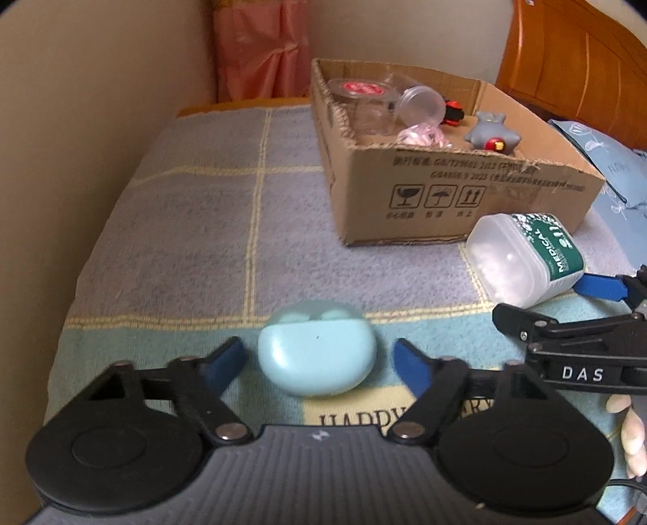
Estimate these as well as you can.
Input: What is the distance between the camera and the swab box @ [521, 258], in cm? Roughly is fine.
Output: 15
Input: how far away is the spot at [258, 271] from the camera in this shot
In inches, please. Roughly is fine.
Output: 7
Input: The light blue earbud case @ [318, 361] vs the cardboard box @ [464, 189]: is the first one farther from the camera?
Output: no
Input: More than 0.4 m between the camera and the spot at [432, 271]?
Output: no
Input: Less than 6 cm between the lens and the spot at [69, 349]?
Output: no
